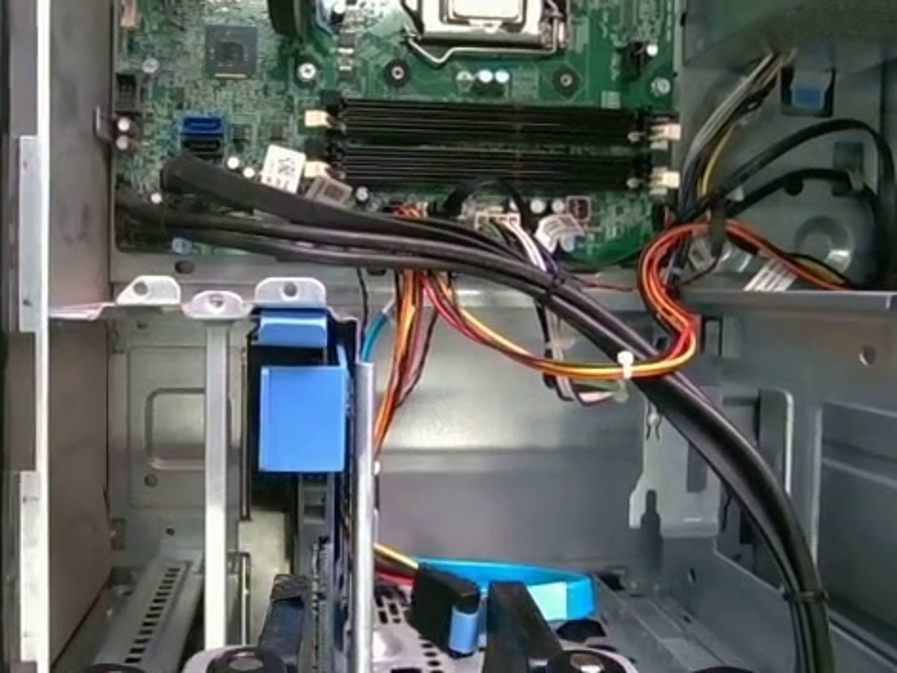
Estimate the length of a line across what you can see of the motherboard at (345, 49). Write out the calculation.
Actual size ≈ 24.6 cm
Edge pixels: (114, 47), (672, 53)
Size in the image = √((672 - 114)² + (53 - 47)²) = 558 px
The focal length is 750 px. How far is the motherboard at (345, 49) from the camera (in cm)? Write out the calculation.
Distance = focal length × actual size / size in the image = 750 × 24.6 / 558 = 33.1 cm
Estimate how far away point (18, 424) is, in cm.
17.0
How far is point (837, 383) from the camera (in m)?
0.231
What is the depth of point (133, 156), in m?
0.319
